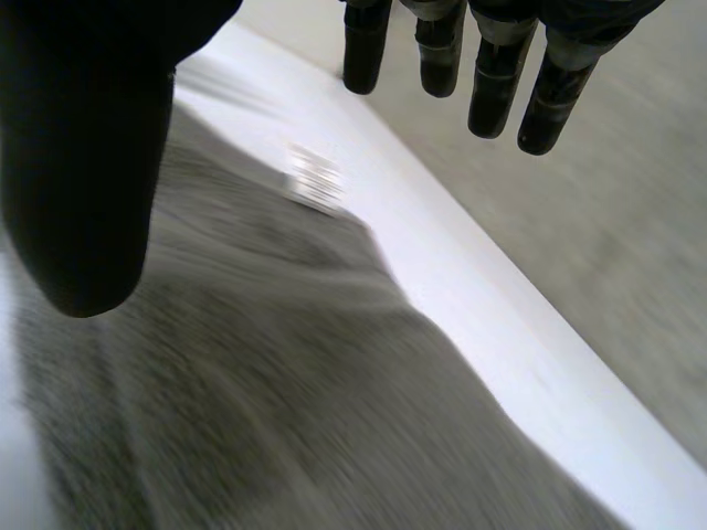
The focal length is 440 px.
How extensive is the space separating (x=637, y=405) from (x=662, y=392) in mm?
35

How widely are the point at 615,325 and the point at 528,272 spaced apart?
13.3 cm

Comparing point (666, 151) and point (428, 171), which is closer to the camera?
point (666, 151)

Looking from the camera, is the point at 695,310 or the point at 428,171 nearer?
the point at 695,310

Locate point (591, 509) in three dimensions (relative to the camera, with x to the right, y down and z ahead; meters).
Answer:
(0.200, 0.206, 0.357)

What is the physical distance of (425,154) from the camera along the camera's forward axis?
2.524 ft

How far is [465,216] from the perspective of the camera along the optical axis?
2.259ft

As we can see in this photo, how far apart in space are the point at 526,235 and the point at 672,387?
264 millimetres

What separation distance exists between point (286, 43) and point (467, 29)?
31.4cm

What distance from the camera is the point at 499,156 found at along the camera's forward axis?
0.682 m

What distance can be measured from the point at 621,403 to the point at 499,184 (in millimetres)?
346

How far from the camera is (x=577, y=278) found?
604 mm

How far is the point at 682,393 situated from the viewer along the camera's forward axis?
1.719ft

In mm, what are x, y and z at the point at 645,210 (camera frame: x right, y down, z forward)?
(381, -66, 555)

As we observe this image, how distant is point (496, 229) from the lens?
2.231 feet

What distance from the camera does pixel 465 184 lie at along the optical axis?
2.355 ft

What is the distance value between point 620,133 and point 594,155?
0.129 ft

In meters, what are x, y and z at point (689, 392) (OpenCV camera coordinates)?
(0.410, 0.158, 0.519)

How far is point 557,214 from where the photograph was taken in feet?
2.047

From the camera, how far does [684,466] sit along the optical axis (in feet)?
1.613
